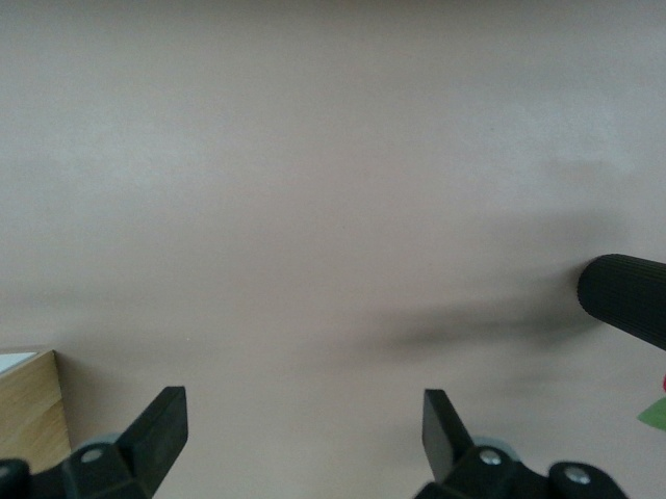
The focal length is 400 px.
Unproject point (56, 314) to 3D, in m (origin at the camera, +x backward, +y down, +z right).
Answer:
(-0.562, 0.089, -0.393)

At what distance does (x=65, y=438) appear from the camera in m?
0.58

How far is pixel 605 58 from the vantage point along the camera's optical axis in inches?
20.56

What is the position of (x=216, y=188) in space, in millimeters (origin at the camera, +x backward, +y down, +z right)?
(-539, -84, -159)

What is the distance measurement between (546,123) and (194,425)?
65.2 centimetres

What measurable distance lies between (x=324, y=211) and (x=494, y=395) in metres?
0.37

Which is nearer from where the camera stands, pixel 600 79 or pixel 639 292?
pixel 639 292

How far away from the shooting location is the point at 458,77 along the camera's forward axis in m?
0.52

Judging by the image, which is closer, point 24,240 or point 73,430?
point 24,240

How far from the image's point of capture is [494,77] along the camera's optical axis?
52.3cm

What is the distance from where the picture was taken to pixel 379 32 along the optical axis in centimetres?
51.4

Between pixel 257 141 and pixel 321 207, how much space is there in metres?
0.12

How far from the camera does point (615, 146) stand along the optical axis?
539 mm

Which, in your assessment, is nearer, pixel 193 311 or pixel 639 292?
pixel 639 292

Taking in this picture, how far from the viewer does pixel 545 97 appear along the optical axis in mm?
528

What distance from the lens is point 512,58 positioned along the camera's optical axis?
0.52 metres

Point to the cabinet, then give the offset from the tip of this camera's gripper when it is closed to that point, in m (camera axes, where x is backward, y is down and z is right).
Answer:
[26, 405], offset (-0.347, 0.139, -0.385)

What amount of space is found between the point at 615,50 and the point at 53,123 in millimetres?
743
